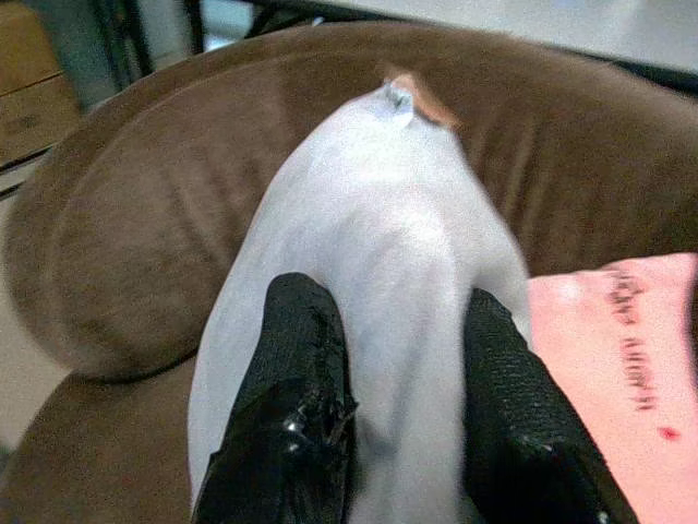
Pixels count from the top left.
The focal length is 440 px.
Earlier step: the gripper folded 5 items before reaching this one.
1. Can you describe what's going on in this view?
Two black gripper fingers are pressed against a pale, smooth, fabric-like item that narrows toward a tip with a small brownish piece at the end. It is on a brown cushioned seat, with a pink item bearing dark writing to the right. A light-coloured surface and some brown boxes can be seen in the background.
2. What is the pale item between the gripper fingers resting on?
It is resting on a brown cushioned seat.
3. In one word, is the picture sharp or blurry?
Blurry
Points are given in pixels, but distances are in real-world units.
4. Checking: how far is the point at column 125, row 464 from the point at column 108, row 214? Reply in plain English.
About 10.7 inches.
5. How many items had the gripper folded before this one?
5 items
